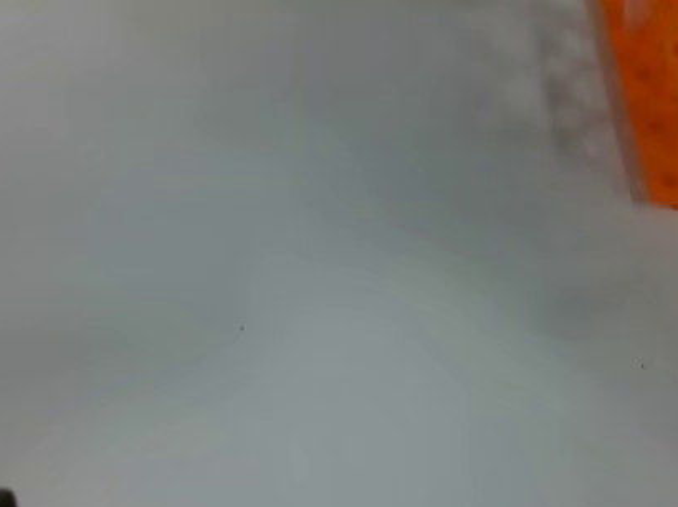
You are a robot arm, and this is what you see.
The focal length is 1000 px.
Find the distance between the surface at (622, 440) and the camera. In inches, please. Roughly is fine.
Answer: 14 inches from the camera.
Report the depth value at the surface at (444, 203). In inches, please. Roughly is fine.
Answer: Depth: 17 inches.
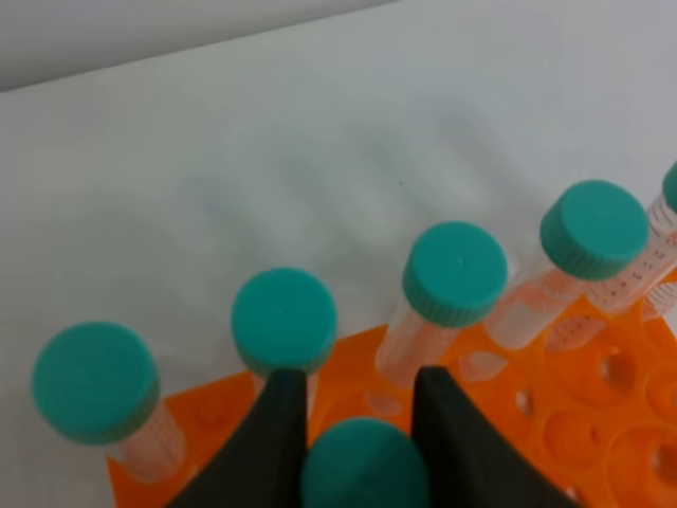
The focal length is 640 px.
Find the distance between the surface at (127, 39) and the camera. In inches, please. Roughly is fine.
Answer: 14 inches from the camera.
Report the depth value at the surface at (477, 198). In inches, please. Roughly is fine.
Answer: Depth: 12 inches.
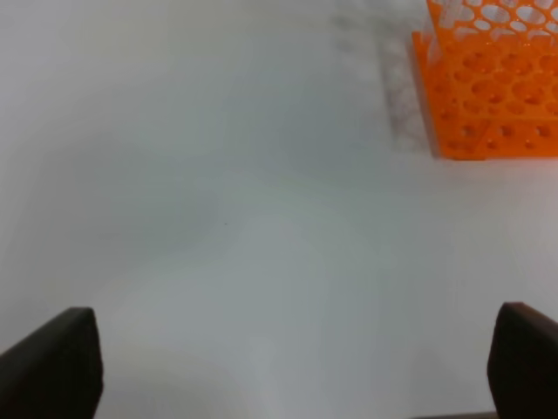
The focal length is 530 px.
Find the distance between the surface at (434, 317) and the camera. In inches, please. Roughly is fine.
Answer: 14 inches from the camera.
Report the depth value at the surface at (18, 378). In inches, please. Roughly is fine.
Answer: Depth: 4 inches.
